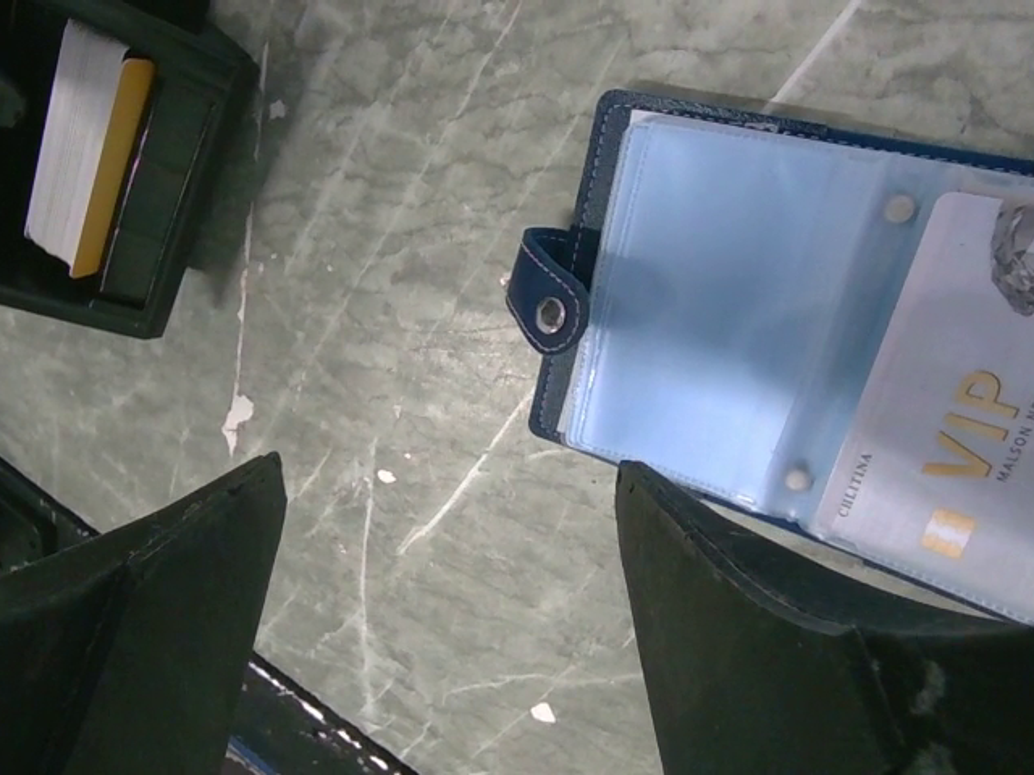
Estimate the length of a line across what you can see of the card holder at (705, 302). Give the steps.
Physical size ~ 9.9 cm
Edges: (771, 519), (851, 133)
Size in the image = sqrt((851 - 771)**2 + (519 - 133)**2) = 394 px
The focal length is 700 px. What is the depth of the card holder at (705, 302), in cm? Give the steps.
Depth = focal length * physical size / size in the image = 700 * 9.9 / 394 = 17.6 cm
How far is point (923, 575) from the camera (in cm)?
16.9
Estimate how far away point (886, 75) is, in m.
0.16
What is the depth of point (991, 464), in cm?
15.6
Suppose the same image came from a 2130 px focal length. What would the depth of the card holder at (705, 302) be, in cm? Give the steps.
Depth = focal length * physical size / size in the image = 2130 * 9.9 / 394 = 53.5 cm
